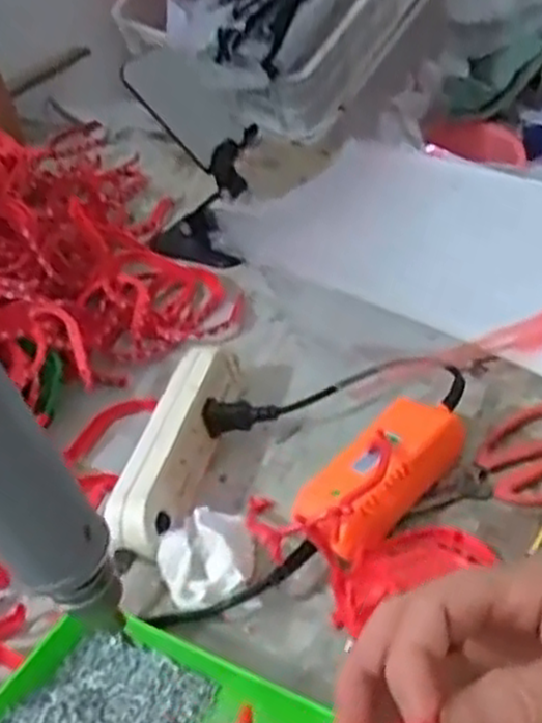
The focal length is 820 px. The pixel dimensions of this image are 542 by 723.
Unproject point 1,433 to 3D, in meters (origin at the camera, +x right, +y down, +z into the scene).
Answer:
(-0.079, 0.022, 0.250)

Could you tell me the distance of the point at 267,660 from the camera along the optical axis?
0.454 meters

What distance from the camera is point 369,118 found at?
1.650m

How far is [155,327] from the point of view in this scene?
2.394 feet

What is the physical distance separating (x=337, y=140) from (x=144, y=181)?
60.2cm

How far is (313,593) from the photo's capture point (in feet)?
1.597

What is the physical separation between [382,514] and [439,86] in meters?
1.665

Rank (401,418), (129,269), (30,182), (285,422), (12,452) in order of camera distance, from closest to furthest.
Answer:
(12,452) < (401,418) < (285,422) < (129,269) < (30,182)

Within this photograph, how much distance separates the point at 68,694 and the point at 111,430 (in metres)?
0.249

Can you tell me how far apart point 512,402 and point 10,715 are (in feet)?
1.241

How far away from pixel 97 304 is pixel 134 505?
0.290 meters

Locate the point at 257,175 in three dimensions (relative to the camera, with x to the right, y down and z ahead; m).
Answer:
(-0.014, -0.230, 1.042)

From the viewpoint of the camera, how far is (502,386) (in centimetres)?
59.1

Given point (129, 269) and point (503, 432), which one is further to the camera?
point (129, 269)

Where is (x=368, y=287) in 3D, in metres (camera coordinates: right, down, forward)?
(0.112, -0.083, 0.931)

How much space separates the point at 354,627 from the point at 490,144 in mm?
1572

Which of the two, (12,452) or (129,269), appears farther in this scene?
(129,269)

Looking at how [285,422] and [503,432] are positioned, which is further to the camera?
[285,422]

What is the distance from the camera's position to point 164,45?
1.572 meters

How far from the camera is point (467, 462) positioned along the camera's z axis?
527mm

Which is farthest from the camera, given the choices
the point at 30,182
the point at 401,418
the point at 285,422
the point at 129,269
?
the point at 30,182

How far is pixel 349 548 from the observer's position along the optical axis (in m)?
0.471

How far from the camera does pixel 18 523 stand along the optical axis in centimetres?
25.9
